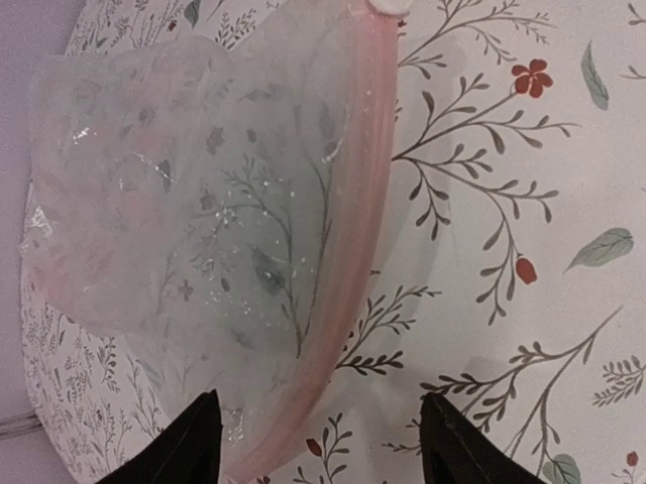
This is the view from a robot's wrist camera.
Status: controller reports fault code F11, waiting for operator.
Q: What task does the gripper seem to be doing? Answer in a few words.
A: Handling a clear plastic bag
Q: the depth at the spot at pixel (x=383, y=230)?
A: It's about 5.6 inches away.
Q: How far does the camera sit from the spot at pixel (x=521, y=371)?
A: Close to 4.5 inches.
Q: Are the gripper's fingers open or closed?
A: The gripper is open, with its two fingers apart.
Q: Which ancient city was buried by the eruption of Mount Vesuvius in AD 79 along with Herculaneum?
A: Pompeii was buried along with Herculaneum by the eruption of Mount Vesuvius in AD 79.
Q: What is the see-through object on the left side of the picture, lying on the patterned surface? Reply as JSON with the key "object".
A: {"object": "clear plastic bag with a pink strip along its edge"}
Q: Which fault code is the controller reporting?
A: The controller is reporting fault code F11.
